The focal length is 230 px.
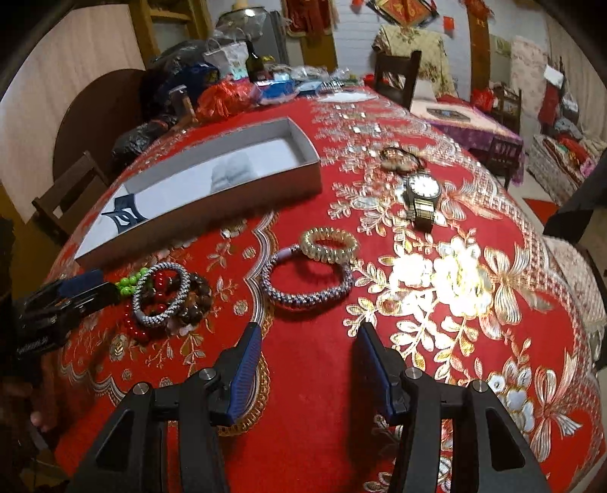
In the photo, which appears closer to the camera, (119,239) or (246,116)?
(119,239)

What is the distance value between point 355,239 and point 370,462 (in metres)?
0.142

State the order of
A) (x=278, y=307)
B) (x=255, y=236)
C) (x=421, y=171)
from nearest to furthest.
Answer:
(x=278, y=307), (x=255, y=236), (x=421, y=171)

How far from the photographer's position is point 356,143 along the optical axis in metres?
0.297

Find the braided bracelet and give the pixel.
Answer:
[307,282]

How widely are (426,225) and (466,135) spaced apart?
1.804m

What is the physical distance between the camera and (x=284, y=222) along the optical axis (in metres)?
0.202

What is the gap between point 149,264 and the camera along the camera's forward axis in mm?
204

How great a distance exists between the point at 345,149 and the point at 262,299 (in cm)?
24.1

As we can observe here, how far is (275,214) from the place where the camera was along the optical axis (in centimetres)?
21.3

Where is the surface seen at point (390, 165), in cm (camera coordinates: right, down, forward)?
(9.6, -11.6, 23.2)

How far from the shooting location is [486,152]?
121.7cm

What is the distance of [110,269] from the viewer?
0.215 meters

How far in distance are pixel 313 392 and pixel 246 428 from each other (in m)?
0.043

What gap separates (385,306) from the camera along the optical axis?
0.449ft

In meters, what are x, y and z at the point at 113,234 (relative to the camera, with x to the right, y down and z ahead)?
(-0.298, -0.054, 0.270)

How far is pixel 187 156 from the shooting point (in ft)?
1.108

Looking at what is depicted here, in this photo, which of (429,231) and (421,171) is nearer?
(429,231)
